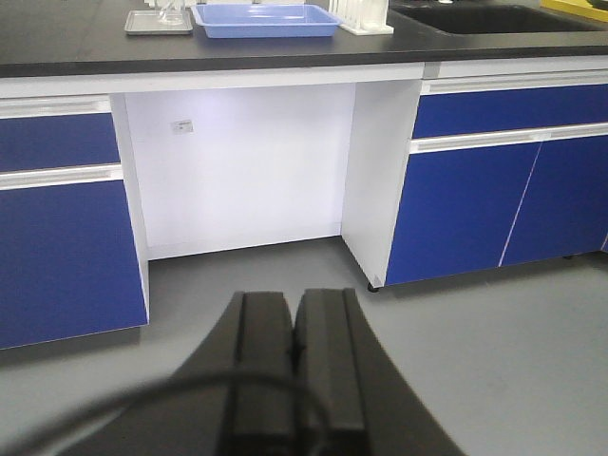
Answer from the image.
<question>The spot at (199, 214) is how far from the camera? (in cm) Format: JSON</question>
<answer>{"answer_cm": 146.5}</answer>
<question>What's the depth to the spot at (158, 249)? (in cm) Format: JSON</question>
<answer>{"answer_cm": 149.0}</answer>
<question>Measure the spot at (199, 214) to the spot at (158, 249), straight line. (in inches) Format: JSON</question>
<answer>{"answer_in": 7.0}</answer>
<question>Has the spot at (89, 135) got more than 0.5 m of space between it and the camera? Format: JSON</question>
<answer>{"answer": true}</answer>
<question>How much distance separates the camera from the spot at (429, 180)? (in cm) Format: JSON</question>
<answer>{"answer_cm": 119.5}</answer>
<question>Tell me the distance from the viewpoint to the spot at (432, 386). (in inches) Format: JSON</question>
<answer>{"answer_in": 45.8}</answer>
